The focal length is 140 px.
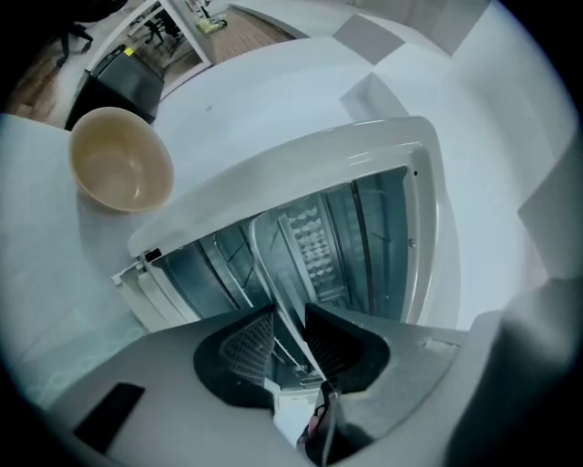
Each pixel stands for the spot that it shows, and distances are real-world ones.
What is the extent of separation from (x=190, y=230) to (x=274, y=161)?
0.068 m

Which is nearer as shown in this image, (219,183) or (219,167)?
(219,183)

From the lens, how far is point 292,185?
0.067 meters

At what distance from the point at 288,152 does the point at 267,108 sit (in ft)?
2.194

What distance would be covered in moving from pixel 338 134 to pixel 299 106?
2.337 feet

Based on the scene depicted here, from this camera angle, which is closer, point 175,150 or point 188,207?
point 188,207

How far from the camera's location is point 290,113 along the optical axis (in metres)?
0.519

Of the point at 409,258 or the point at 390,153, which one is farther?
the point at 409,258

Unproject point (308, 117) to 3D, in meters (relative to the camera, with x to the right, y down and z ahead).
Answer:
(0.079, -0.533, 0.518)

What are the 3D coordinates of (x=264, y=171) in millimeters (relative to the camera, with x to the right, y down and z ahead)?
(-13, -31, 65)

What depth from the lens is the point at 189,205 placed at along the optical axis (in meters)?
0.071

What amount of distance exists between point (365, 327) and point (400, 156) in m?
0.093

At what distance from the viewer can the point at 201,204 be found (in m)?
0.071

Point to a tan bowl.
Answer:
[120,160]

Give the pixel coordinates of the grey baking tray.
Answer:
(273,264)

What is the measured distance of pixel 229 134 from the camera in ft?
1.643

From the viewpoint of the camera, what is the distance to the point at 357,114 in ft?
1.641

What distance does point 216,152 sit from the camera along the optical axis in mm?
506

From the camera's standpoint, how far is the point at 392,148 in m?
0.057
